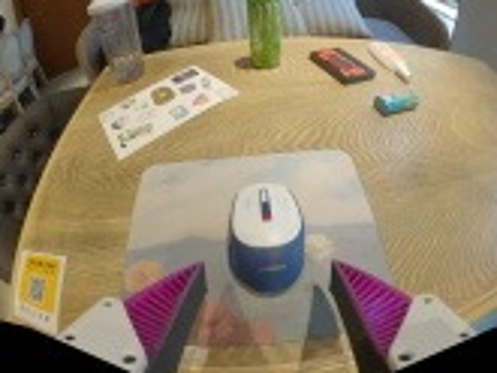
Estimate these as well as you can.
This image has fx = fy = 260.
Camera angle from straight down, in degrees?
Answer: 37
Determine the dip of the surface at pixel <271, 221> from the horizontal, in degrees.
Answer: 7
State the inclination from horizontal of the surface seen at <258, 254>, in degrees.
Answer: 44
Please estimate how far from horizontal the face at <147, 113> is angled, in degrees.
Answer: 0
